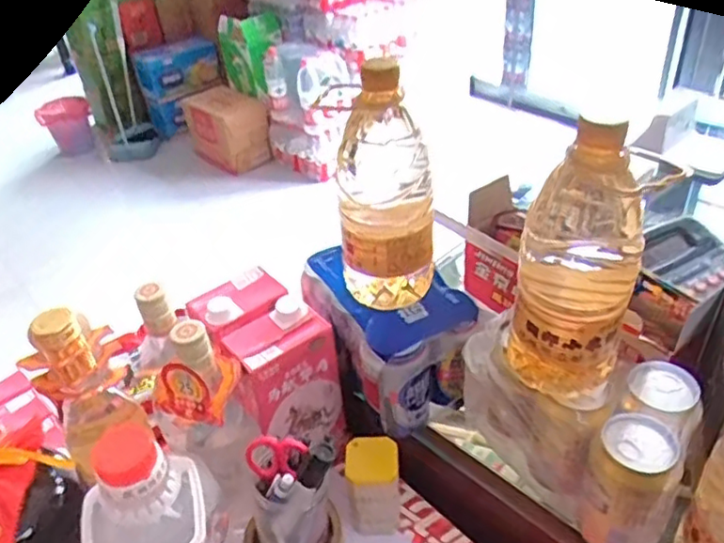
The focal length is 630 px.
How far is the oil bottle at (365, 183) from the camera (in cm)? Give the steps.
Edges: (365, 61), (408, 307)
True size: about 22.2 cm
Apparent size = sqrt((408 - 365)^2 + (307 - 61)^2) = 250 px
Distance from the camera = focal length * true size / apparent size = 630 * 22.2 / 250 = 55.9 cm
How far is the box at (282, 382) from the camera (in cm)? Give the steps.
Edges: (283, 296), (282, 437)
True size: about 14.3 cm
Apparent size = sqrt((283 - 282)^2 + (437 - 296)^2) = 141 px
Distance from the camera = focal length * true size / apparent size = 630 * 14.3 / 141 = 63.9 cm
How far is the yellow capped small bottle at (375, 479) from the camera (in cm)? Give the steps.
Edges: (370, 437), (373, 535)
True size: about 9.7 cm
Apparent size = sqrt((373 - 370)^2 + (535 - 437)^2) = 98 px
Distance from the camera = focal length * true size / apparent size = 630 * 9.7 / 98 = 62.4 cm
